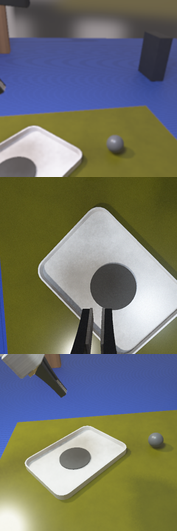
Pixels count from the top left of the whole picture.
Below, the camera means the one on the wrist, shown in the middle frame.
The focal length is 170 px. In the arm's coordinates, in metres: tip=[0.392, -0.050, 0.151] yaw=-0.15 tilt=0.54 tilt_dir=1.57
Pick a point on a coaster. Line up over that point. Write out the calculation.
Coaster: at (113, 287)
Spot straight below the gripper: (113, 288)
Gap right in the picture ≈ 0.000 m
Gap up in the picture ≈ 0.002 m
Picture right, in the arm's axes = (cos(yaw), sin(yaw)) = (cos(-0.15), sin(-0.15)) = (0.989, -0.149)
Picture up, in the arm's axes = (-sin(yaw), cos(yaw)) = (0.149, 0.989)
Move = gap right · picture right + gap up · picture up = 0.000 · (0.989, -0.149) + 0.002 · (0.149, 0.989) = (0.000, 0.002) m
Target = tip + move = (0.392, -0.050) + (0.000, 0.002) = (0.392, -0.048) m
Distance to move = √(0.000² + 0.002²) = 0.002 m
Lined up already (within 0.02 m)? 0.002 < 0.02, so yes
